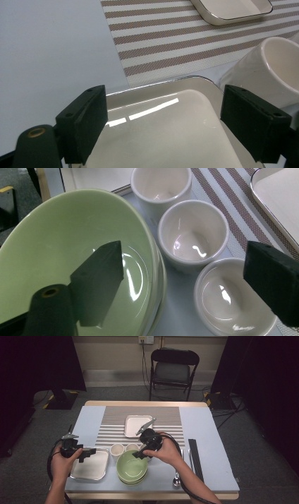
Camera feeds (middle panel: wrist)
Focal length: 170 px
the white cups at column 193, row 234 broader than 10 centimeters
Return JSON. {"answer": false}
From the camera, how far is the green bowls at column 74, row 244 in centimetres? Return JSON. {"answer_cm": 15.7}
